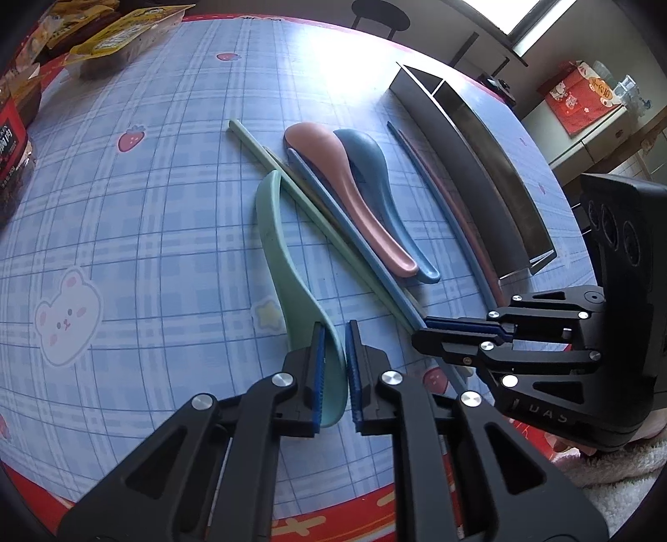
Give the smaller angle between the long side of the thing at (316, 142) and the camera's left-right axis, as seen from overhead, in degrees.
53 deg.
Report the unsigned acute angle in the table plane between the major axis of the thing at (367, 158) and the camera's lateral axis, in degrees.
67 deg.
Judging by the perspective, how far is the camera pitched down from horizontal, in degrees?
63 deg.
